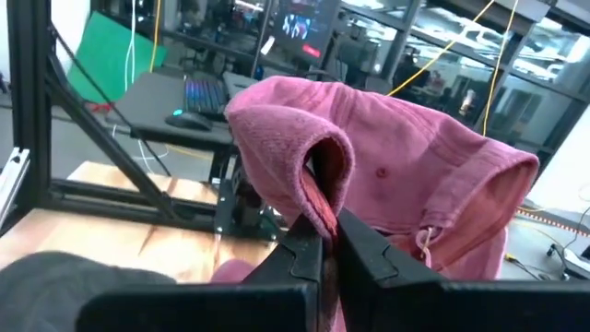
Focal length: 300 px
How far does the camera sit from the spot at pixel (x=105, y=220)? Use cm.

About 52 centimetres.

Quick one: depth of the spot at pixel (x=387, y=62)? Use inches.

Roughly 143 inches.

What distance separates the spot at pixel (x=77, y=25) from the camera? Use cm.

It's 297 centimetres away.

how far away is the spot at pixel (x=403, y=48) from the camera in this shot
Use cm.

It's about 356 centimetres away.

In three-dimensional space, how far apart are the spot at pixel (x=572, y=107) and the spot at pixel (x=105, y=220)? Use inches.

I'd say 228 inches.

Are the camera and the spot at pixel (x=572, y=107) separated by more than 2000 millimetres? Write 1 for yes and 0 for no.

1

